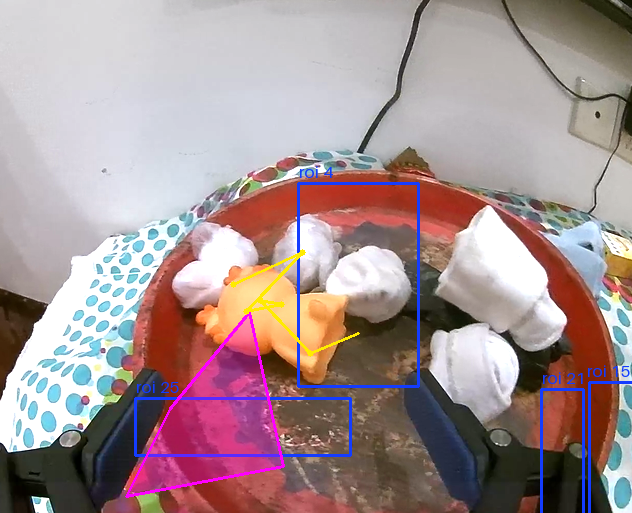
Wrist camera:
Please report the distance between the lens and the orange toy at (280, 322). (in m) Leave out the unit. 0.157
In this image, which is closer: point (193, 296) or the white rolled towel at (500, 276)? white rolled towel at (500, 276)
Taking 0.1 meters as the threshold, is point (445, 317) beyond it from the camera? yes
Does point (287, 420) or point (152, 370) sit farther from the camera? point (287, 420)
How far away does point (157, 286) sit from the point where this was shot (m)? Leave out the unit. 0.179
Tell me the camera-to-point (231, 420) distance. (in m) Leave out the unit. 0.152
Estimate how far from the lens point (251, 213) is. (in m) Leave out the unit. 0.269
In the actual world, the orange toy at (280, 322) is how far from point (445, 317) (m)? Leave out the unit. 0.108
